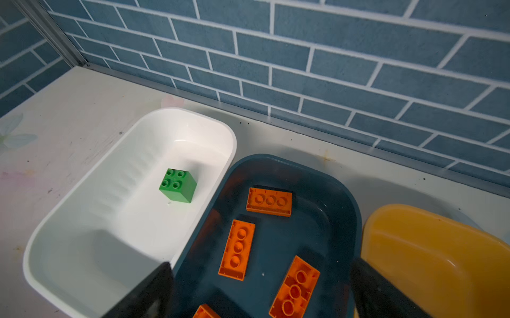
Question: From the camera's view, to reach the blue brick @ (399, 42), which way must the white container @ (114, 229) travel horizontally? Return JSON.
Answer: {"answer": "right"}

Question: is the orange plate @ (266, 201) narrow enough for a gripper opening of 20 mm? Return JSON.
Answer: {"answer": false}

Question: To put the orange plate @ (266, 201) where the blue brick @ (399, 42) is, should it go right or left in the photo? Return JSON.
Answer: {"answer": "right"}

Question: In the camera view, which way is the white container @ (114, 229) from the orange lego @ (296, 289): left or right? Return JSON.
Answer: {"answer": "left"}

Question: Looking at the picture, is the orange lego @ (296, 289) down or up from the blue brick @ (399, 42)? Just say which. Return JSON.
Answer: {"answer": "down"}

